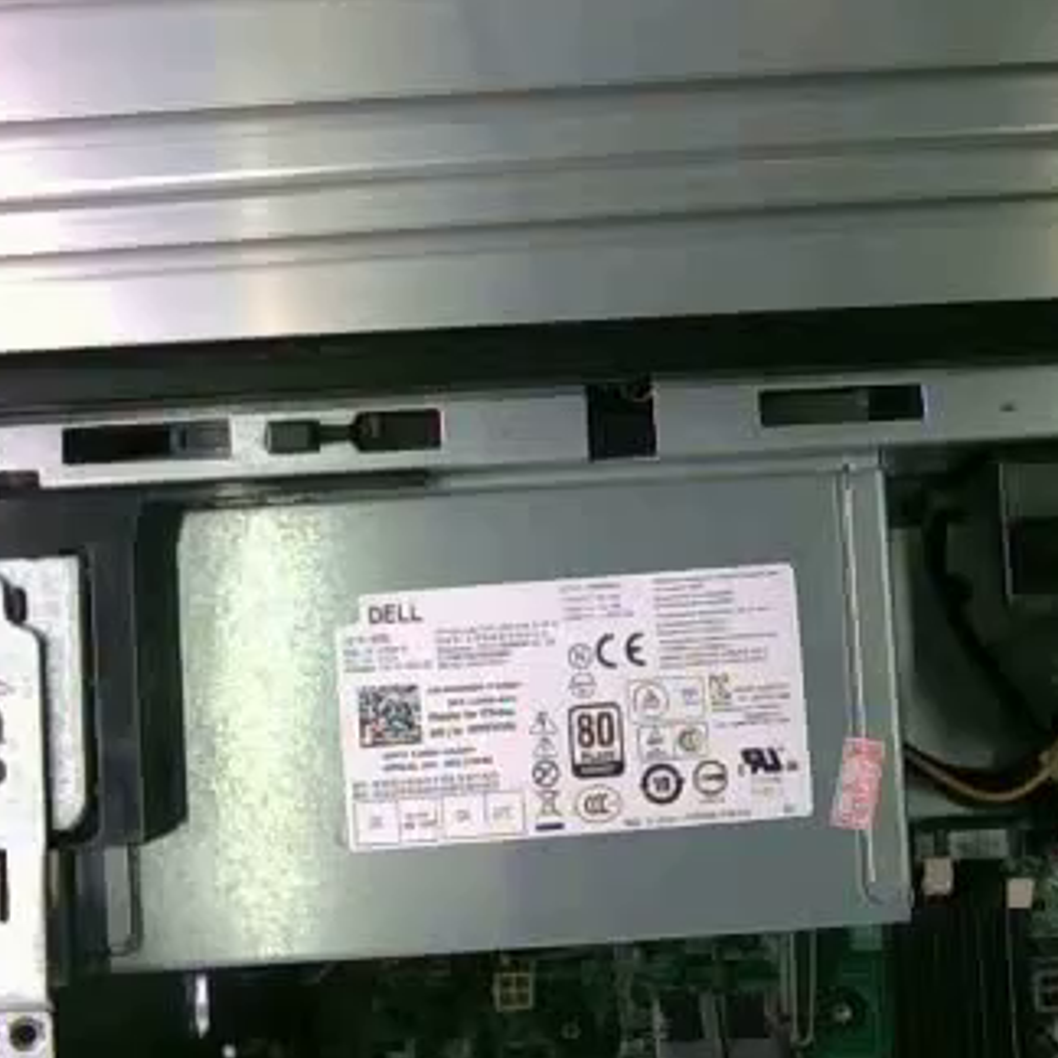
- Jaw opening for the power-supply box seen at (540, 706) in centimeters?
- 7.6 cm
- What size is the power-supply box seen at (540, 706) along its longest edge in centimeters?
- 11.8 cm
